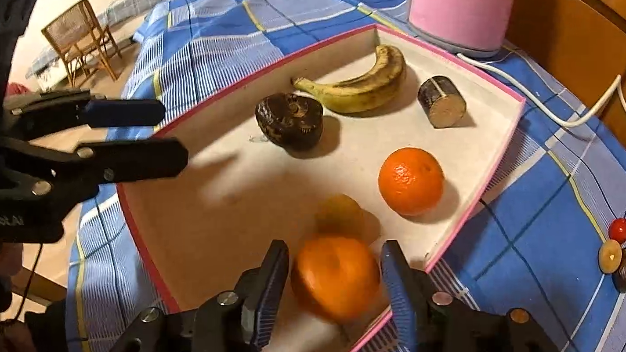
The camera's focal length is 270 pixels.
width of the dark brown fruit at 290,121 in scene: 0.049 m
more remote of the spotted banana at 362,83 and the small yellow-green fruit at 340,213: the spotted banana
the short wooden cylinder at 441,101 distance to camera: 0.189 m
